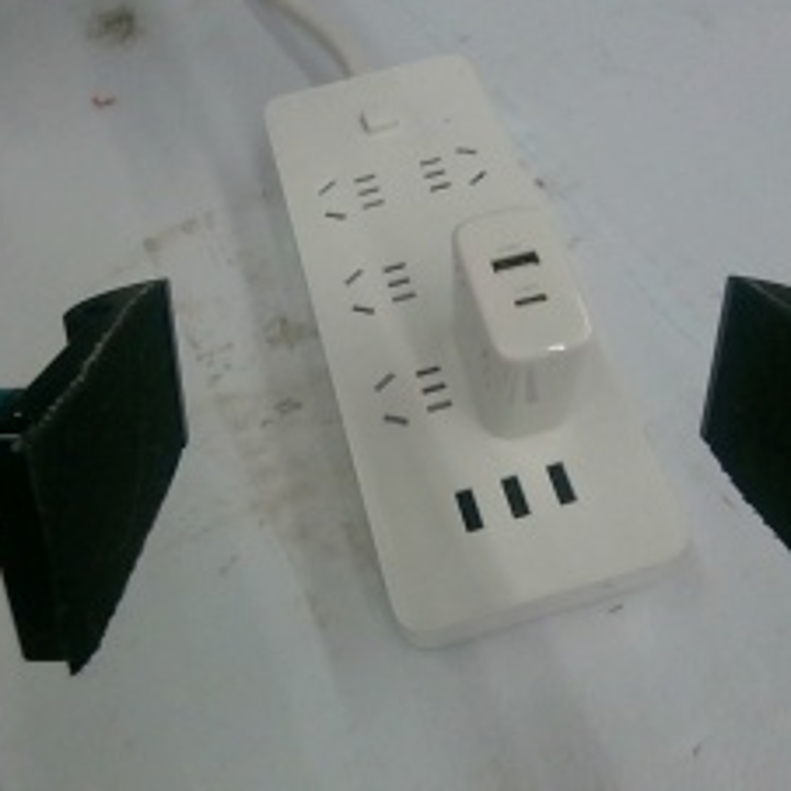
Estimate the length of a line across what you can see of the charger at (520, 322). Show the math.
Real span: about 6.5 cm
Endpoints: (491, 211), (549, 428)
Span in the image = sqrt((549 - 491)^2 + (428 - 211)^2) = 225 px
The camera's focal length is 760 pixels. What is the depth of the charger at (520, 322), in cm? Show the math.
Depth = focal length * real span / span in the image = 760 * 6.5 / 225 = 22.0 cm
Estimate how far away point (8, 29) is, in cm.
38.8
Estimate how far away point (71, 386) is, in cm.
8.2
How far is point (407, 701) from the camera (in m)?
0.223
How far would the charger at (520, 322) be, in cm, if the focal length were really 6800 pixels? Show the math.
Depth = focal length * real span / span in the image = 6800 * 6.5 / 225 = 196.4 cm
